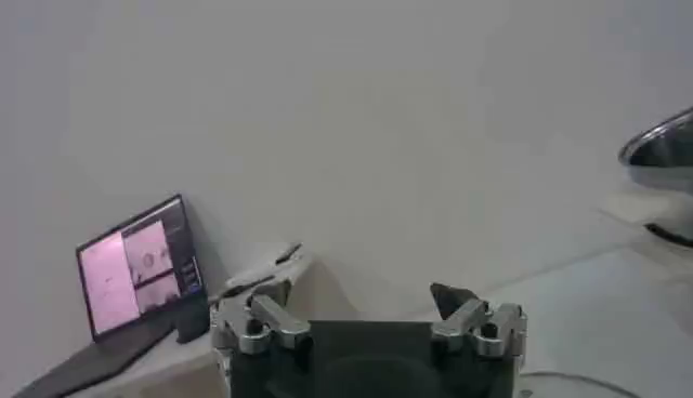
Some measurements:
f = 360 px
i need the depth for the spot at pixel (x=494, y=199)
Say it as you would aloud.
Answer:
Twenty-six inches.
At what distance from the camera does the spot at pixel (x=197, y=243) appear? Say it as you would aloud.
Answer:
Thirty-three inches.
Quick one: depth of the spot at pixel (x=538, y=170)? Say it as you would aloud.
Answer:
Twenty-five inches.
Distance of the spot at pixel (x=443, y=58) from the lens? Say it as you would aloud.
Answer:
Twenty-five inches.
Depth ordering question: the spot at pixel (x=36, y=85) in front of the spot at pixel (x=632, y=117) relative to the camera? Yes or no?
Answer:
No.
the depth at the spot at pixel (x=302, y=198)? Say it as you would aloud.
Answer:
Thirty inches.
what is distance between the spot at pixel (x=632, y=117) and the spot at pixel (x=443, y=58)
Say it as you would aloud.
Answer:
Thirteen inches.
Distance of the spot at pixel (x=538, y=170) relative to the spot at pixel (x=36, y=85)? Say it as you would aloud.
Answer:
Forty-five inches.
